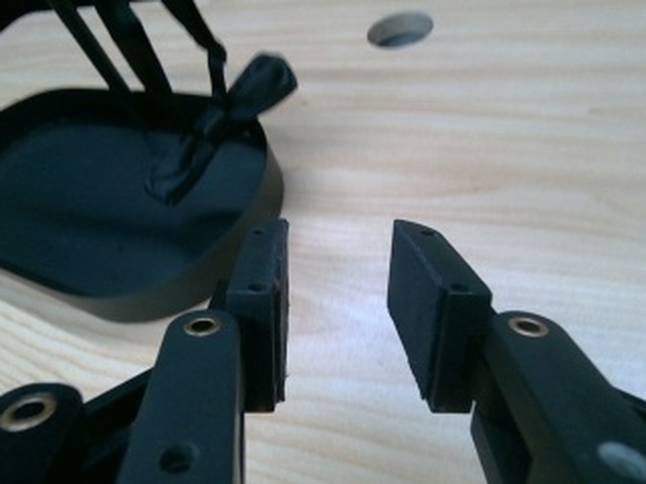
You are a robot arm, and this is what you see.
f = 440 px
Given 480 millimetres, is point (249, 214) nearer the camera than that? Yes
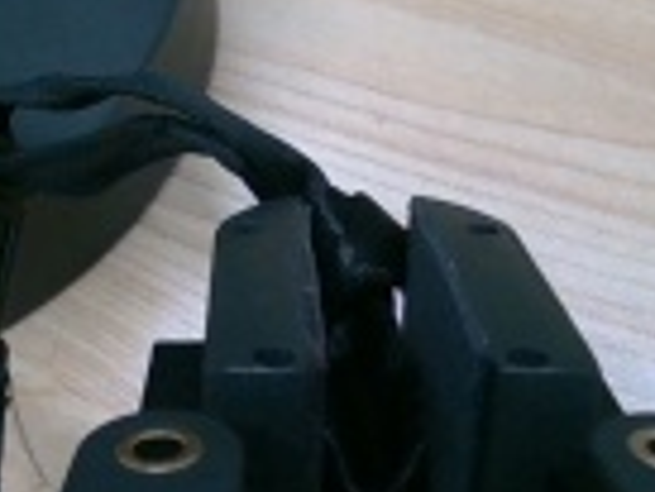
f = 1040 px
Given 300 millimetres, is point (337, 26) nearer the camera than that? Yes
